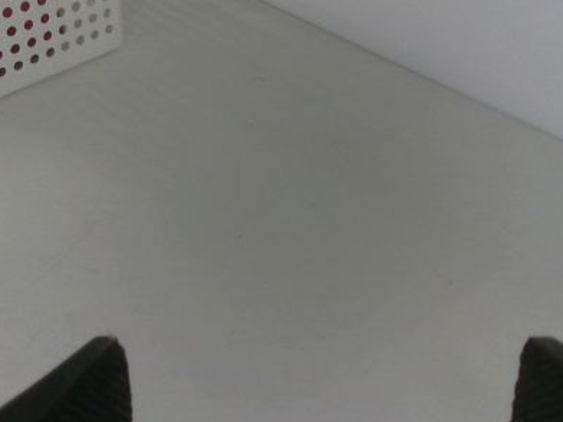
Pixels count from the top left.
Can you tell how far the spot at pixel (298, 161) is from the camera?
The spot at pixel (298, 161) appears at a camera distance of 51.9 cm.
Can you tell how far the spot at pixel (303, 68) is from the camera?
The spot at pixel (303, 68) appears at a camera distance of 62.5 cm.
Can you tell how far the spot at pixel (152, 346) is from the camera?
The spot at pixel (152, 346) appears at a camera distance of 38.4 cm.
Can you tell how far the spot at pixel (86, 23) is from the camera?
The spot at pixel (86, 23) appears at a camera distance of 58.2 cm.
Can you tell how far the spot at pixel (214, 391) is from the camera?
The spot at pixel (214, 391) appears at a camera distance of 36.5 cm.
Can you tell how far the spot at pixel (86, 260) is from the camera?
The spot at pixel (86, 260) appears at a camera distance of 43.0 cm.
